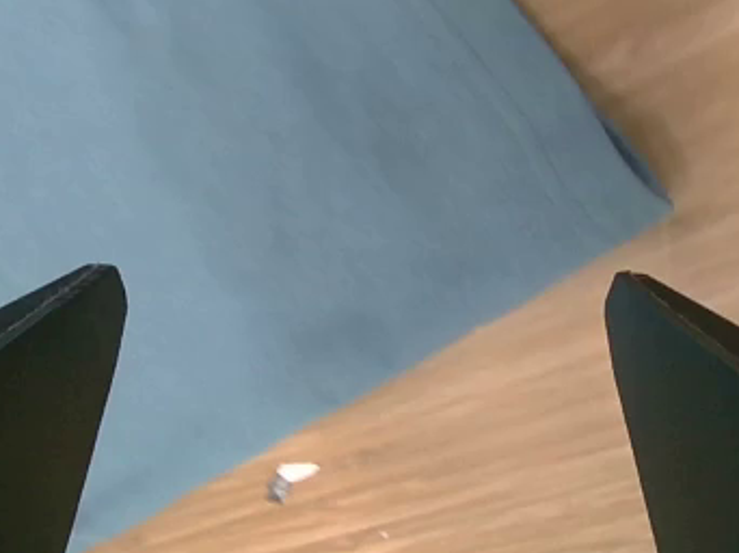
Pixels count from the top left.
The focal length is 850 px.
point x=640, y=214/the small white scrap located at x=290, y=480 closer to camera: point x=640, y=214
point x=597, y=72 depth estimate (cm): 20.9
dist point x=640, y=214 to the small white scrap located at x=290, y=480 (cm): 15.5
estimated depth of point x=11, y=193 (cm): 30.6
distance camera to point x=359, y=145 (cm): 24.3
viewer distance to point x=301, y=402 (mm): 287
